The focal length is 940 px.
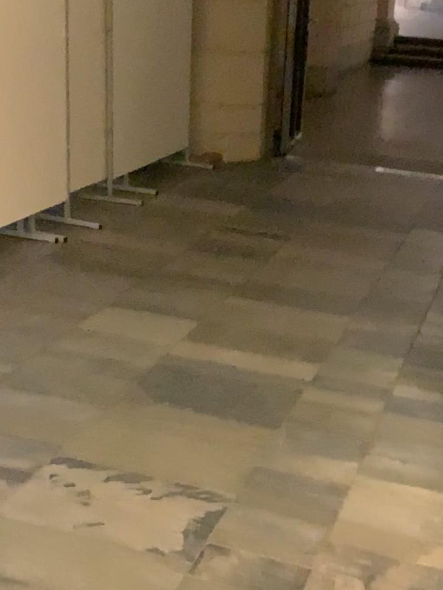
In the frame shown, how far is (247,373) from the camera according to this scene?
3.60m

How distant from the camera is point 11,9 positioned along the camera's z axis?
455cm

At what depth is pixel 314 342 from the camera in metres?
3.91

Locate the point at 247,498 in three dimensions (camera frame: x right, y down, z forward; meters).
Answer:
(0.08, 0.60, 2.80)

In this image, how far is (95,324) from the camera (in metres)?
3.99

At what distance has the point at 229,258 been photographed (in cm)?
488

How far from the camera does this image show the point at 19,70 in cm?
474

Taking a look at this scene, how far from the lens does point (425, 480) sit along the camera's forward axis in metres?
2.93

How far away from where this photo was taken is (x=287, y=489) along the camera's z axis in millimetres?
2856

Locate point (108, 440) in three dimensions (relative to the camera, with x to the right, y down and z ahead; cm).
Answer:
(-36, 47, 308)

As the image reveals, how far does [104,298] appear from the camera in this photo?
4.29m
